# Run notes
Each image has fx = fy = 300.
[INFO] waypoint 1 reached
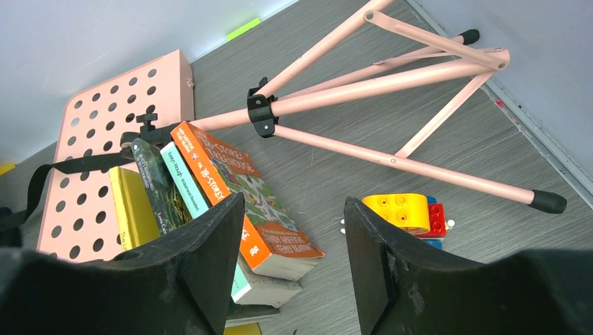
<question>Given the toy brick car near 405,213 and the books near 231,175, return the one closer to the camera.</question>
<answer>The toy brick car.</answer>
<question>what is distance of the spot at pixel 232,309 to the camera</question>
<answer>28.1 centimeters.</answer>
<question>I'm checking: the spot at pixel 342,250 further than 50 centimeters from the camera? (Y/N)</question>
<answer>N.</answer>
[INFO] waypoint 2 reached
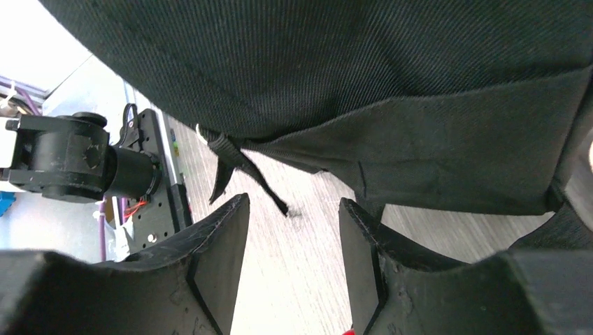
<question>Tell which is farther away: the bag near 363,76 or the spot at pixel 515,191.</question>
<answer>The spot at pixel 515,191.</answer>
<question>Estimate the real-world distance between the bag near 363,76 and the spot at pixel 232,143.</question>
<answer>5.7 centimeters.</answer>
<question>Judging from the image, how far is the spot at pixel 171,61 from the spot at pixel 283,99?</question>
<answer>3.8 centimeters.</answer>
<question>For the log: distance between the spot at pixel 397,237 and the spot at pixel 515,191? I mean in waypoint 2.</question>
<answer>13.4 centimeters.</answer>
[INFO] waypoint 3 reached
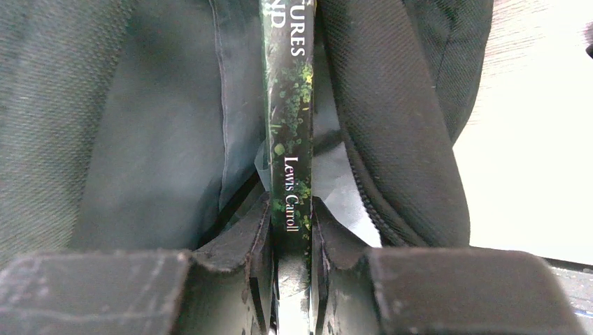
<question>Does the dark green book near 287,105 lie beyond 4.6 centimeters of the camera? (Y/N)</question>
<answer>Y.</answer>
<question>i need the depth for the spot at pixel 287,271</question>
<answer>10.8 centimeters.</answer>
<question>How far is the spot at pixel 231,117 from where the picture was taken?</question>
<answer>23.4 centimeters.</answer>
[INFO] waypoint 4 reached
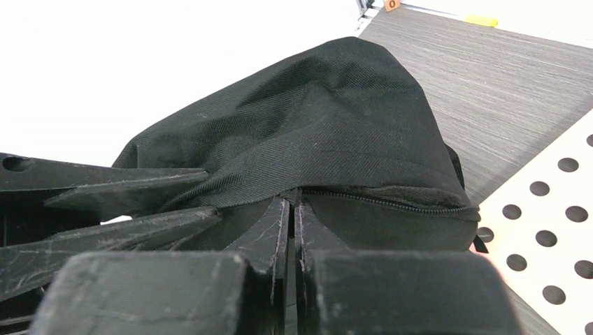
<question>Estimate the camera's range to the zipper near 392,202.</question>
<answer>16.1 centimeters.</answer>
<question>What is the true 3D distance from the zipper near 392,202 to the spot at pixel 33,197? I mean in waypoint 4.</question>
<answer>16.8 centimeters.</answer>
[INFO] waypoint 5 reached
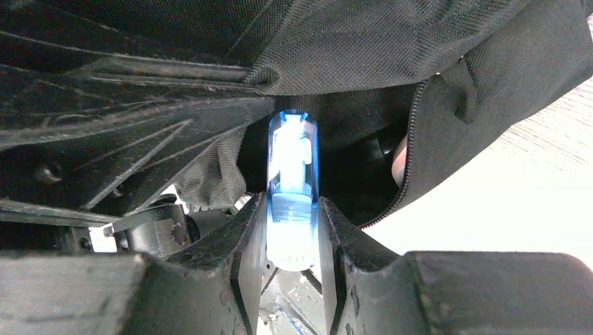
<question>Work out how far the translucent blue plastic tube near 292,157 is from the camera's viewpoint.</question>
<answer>13.6 centimeters.</answer>
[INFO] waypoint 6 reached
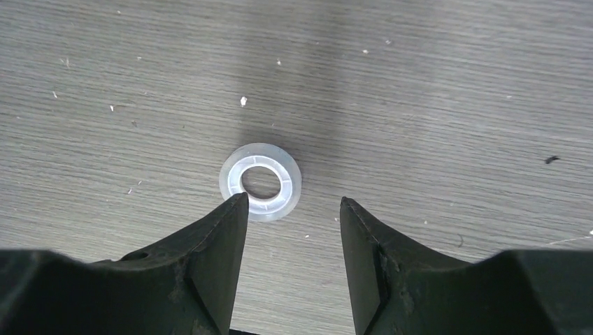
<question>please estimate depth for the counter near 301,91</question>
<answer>16.6 centimeters.</answer>
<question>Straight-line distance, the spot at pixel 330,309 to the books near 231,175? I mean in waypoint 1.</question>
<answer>19.1 centimeters.</answer>
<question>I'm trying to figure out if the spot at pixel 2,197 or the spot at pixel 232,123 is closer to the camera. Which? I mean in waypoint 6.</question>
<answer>The spot at pixel 232,123.</answer>
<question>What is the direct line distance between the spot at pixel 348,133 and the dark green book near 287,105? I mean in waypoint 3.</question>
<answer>2.5 centimeters.</answer>
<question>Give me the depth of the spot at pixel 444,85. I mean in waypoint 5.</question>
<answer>13.4 centimeters.</answer>
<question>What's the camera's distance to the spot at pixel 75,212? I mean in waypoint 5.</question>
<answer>9.7 centimeters.</answer>
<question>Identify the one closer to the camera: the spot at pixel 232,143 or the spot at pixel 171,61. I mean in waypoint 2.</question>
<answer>The spot at pixel 171,61.</answer>
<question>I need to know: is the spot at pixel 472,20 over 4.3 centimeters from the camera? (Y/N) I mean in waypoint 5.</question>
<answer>Y.</answer>
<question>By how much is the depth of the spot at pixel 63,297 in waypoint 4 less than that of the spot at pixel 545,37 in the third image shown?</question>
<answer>20.4 centimeters.</answer>
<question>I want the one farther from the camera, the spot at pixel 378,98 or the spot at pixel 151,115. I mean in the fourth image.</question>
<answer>The spot at pixel 151,115.</answer>
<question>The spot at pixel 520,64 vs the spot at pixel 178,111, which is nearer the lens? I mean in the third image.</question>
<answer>The spot at pixel 178,111.</answer>
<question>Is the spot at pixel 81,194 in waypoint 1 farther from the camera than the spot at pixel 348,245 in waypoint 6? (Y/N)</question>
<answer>Y.</answer>
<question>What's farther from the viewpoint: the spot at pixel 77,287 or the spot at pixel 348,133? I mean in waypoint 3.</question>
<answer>The spot at pixel 348,133.</answer>
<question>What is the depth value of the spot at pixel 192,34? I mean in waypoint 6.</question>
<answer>15.9 centimeters.</answer>
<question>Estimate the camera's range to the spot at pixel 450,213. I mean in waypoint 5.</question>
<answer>25.5 centimeters.</answer>
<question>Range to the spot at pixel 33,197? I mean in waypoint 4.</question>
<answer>13.0 centimeters.</answer>
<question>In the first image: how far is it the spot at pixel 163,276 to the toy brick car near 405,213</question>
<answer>25.0 centimeters.</answer>
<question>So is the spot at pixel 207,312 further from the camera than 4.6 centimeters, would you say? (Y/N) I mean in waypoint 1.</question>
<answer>Y.</answer>
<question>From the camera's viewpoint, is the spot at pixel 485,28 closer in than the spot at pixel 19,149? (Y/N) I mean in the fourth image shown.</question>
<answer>N.</answer>
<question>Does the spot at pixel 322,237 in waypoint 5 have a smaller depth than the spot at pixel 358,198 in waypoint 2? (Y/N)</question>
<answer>Y.</answer>
